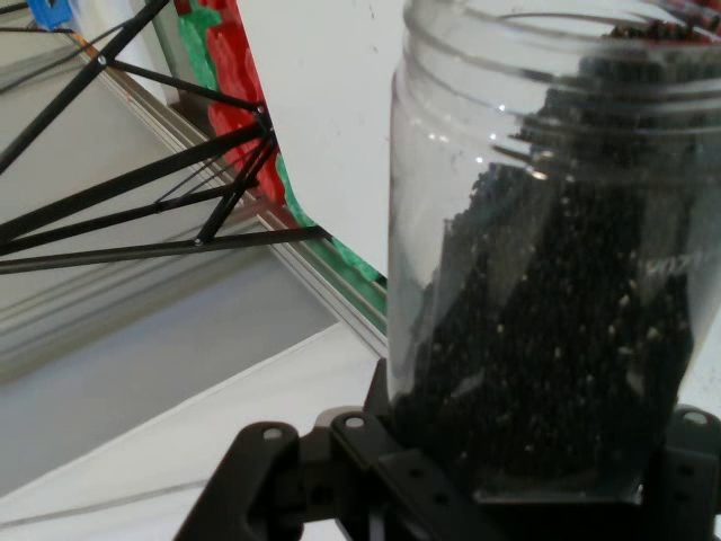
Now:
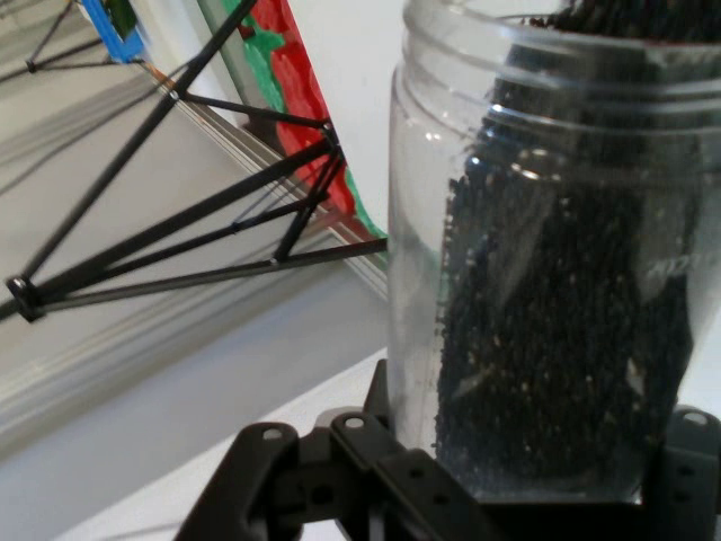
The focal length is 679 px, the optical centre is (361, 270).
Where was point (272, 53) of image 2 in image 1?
[207, 30]
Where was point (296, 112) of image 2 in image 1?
[229, 93]
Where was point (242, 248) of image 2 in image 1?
[164, 229]
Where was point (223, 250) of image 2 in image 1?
[143, 230]
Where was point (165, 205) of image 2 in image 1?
[82, 180]
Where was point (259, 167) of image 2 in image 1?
[185, 146]
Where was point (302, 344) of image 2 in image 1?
[221, 330]
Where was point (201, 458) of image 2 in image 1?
[112, 443]
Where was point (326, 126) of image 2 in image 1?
[259, 110]
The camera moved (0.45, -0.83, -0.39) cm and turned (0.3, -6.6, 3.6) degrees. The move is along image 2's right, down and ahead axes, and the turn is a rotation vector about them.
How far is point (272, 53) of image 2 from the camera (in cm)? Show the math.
Match in image 1: (207, 30)
Lens distortion: small
Corrected for the turn = (207, 30) rotated by (-0.3, 6.6, -3.6) degrees = (273, 46)
Shift in y = 46 - 53 = -7 px, too small to triangulate
Estimated depth ≈ 103.0 cm
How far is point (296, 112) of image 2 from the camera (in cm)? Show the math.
Match in image 1: (229, 93)
Lens distortion: small
Corrected for the turn = (229, 93) rotated by (-0.3, 6.6, -3.6) degrees = (298, 106)
Shift in y = 106 - 112 = -6 px, too small to triangulate
Estimated depth ≈ 103.3 cm
